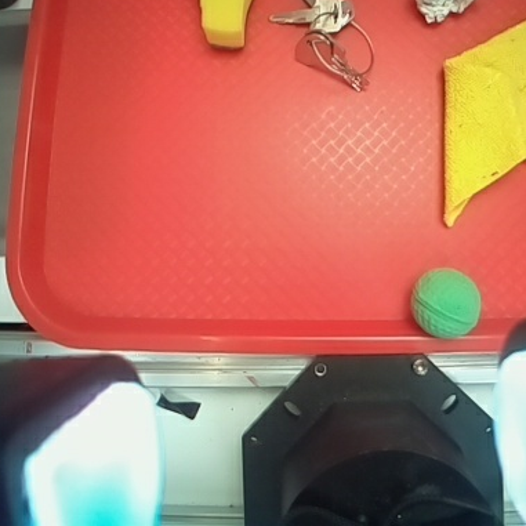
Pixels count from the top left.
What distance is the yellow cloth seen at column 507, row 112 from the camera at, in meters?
about 0.288 m

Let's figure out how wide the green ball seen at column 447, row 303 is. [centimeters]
about 4.1 cm

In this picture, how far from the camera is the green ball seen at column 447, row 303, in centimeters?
about 27.1 cm

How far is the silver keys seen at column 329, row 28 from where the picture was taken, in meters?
about 0.309 m

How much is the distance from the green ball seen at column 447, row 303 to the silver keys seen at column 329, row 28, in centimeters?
about 19.6 cm

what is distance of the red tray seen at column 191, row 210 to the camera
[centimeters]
about 29.9 cm

